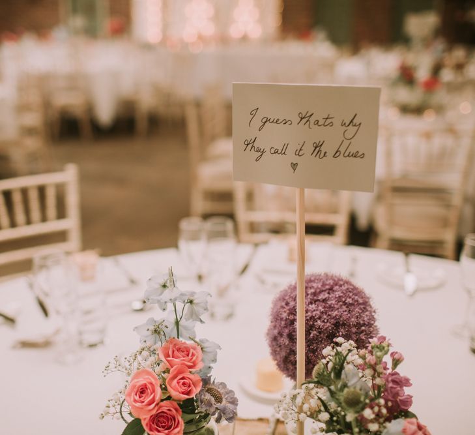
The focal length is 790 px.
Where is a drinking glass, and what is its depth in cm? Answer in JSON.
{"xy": [59, 299], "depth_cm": 135.9}
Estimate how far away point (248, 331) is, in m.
1.359
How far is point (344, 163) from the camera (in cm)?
102.1
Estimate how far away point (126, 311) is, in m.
1.428
